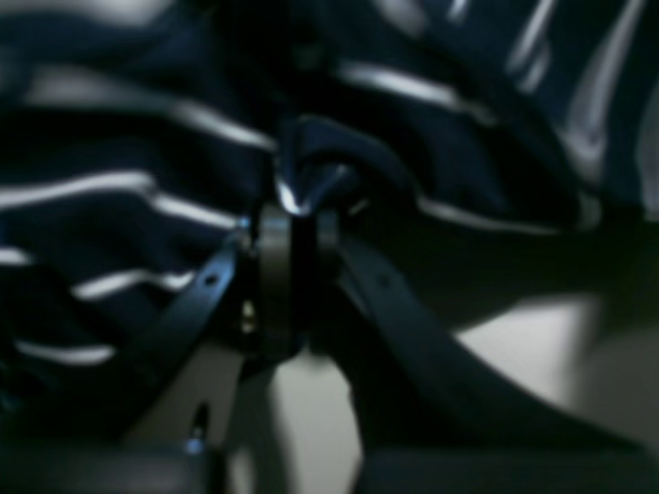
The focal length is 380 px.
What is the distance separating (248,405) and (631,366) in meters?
0.15

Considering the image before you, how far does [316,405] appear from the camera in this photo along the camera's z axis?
0.16 meters

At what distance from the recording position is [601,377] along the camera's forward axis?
0.473 ft

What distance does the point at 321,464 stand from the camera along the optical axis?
0.488 feet

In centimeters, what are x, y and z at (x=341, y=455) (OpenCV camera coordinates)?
(0.4, 8.3, 14.9)

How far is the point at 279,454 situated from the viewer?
15.2 cm

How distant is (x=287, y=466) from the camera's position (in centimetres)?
15.0

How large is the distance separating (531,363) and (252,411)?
113 mm

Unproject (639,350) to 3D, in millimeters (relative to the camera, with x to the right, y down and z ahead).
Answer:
(111, 37, 145)

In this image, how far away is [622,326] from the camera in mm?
148

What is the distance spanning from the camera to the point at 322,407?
156 mm

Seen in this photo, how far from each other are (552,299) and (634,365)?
0.03 m

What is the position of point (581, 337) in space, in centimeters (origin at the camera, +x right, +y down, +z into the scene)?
(9.3, 3.4, 14.9)

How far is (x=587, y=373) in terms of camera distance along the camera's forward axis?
14.5 centimetres

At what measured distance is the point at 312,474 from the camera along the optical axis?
0.486 ft
